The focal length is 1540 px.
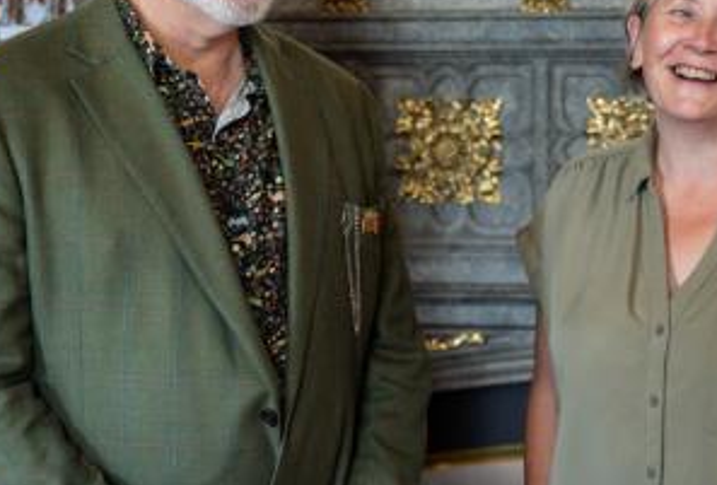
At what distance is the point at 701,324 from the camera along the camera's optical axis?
2.02 metres

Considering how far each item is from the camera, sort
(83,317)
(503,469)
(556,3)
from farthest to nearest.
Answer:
(556,3) > (503,469) > (83,317)

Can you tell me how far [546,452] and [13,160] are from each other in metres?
0.88

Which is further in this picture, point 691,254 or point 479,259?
point 479,259

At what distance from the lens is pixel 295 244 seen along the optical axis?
2058 millimetres

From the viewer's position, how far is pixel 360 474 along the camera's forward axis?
2.16 metres

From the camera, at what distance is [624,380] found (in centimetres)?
205

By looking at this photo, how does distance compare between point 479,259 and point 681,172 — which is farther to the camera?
point 479,259

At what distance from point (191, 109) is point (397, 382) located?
498 mm

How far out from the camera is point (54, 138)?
6.52 feet

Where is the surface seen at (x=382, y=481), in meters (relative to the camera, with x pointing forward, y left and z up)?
(2.16, -0.03, -0.33)

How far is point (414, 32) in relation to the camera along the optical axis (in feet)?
14.6

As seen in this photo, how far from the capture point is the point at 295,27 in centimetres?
447

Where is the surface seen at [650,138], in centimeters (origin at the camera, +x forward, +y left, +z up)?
(226, -43, 15)

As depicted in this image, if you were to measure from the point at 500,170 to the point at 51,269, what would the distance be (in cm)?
268

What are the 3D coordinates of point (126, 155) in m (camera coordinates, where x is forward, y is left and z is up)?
(1.99, 0.29, 0.11)

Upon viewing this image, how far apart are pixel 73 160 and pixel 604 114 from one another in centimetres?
265

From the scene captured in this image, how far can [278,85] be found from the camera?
7.05ft

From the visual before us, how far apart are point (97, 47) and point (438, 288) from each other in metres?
2.59

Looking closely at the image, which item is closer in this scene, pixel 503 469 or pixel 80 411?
pixel 80 411

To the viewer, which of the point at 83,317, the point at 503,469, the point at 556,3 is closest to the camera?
the point at 83,317

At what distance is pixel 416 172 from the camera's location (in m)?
4.53

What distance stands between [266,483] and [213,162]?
17.1 inches
